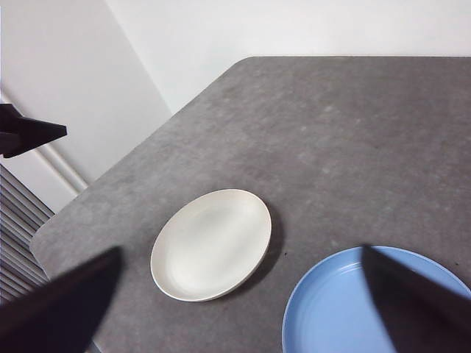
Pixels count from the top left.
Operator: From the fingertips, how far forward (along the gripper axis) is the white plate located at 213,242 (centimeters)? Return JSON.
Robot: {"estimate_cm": 35.2}
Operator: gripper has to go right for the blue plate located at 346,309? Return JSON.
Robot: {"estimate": true}
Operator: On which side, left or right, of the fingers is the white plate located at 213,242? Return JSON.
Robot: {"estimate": "left"}
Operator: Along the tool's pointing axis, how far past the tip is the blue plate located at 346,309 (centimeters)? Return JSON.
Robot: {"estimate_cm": 19.3}
